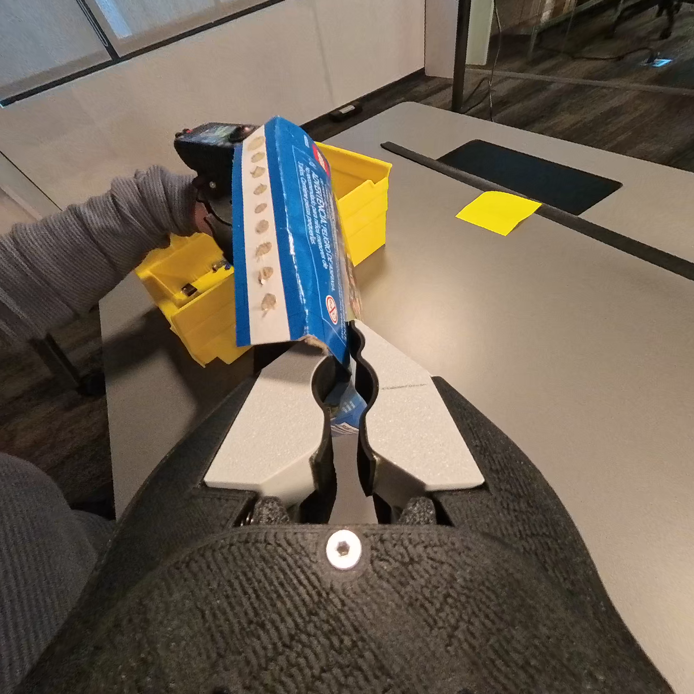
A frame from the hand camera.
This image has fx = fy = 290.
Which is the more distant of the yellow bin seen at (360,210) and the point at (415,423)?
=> yellow bin seen at (360,210)
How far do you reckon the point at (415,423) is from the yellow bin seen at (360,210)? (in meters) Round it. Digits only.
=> 0.31
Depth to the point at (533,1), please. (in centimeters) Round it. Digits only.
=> 239
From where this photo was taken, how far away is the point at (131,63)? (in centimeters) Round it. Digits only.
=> 184
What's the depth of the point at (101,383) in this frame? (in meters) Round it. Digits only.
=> 1.31
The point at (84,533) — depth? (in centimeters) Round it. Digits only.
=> 27
